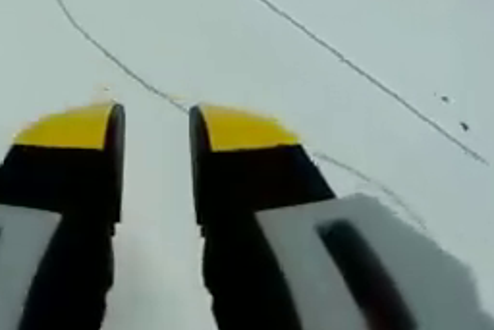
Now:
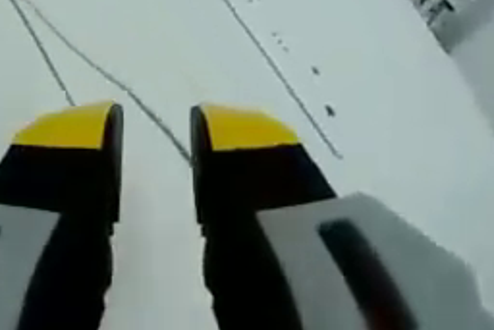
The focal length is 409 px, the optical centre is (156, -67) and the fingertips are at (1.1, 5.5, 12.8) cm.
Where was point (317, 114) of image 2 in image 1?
[454, 131]
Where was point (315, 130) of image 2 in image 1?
[454, 144]
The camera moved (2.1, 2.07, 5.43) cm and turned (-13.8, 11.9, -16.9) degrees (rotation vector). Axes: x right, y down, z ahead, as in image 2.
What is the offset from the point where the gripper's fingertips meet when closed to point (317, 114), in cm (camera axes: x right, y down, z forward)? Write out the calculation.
In image 1: (454, 131)
Lens distortion: too large to triangulate
Estimated depth ≈ 24.1 cm
Right of the camera ≈ 10.9 cm
Down from the camera ≈ 12.2 cm
From the fingertips = (right, down, depth) - fingertips = (10.9, 12.2, 24.1) - (1.1, 5.5, 12.8) = (9.8, 6.7, 11.3) cm
Between the fingers? no
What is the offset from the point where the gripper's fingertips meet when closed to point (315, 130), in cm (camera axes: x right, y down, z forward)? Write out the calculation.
In image 1: (454, 144)
Lens distortion: too large to triangulate
Estimated depth ≈ 23.0 cm
Right of the camera ≈ 10.4 cm
Down from the camera ≈ 12.8 cm
From the fingertips = (right, down, depth) - fingertips = (10.4, 12.8, 23.0) - (1.1, 5.5, 12.8) = (9.3, 7.3, 10.2) cm
Between the fingers? no
